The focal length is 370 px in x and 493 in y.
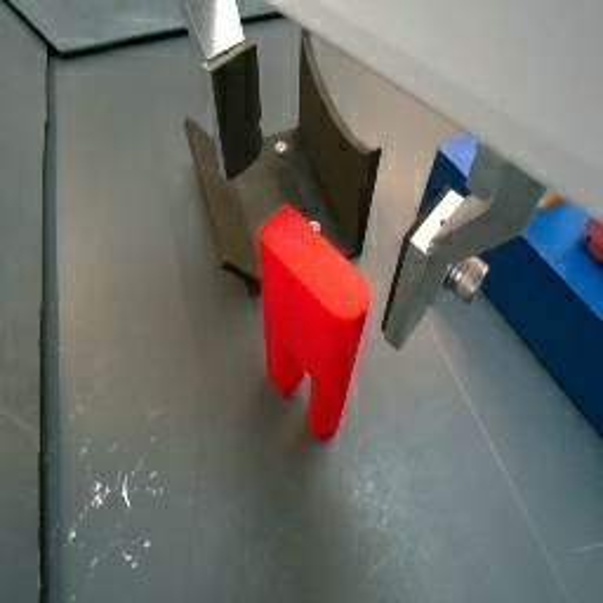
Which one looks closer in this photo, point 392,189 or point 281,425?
point 281,425

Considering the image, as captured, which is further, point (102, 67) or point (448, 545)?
point (102, 67)

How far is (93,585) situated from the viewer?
186 millimetres

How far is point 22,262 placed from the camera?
9.83 inches

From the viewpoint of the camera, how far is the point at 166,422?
0.22 m

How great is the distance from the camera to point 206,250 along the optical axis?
11.13 inches

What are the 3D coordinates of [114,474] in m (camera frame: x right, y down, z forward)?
(-0.104, 0.075, 0.210)

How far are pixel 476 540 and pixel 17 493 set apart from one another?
0.24m

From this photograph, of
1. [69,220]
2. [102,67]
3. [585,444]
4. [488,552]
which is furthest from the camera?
[102,67]

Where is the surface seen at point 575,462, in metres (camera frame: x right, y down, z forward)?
(0.168, 0.072, 0.217)

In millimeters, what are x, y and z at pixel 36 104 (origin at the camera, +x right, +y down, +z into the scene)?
(-238, -136, 335)

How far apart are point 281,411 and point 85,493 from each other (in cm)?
11.6

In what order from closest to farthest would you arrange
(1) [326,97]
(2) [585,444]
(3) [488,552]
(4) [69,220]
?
(3) [488,552]
(2) [585,444]
(1) [326,97]
(4) [69,220]

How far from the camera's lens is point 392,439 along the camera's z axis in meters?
0.22

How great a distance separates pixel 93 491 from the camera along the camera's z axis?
20.6cm

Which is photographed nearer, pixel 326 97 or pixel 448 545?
pixel 448 545

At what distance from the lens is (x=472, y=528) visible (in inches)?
7.90

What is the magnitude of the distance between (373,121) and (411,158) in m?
0.05

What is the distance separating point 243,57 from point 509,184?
107mm

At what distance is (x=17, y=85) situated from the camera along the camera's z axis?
1.076ft

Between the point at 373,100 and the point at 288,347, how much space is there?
0.27 meters

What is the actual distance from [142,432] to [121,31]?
349mm

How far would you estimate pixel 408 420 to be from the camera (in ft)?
0.74
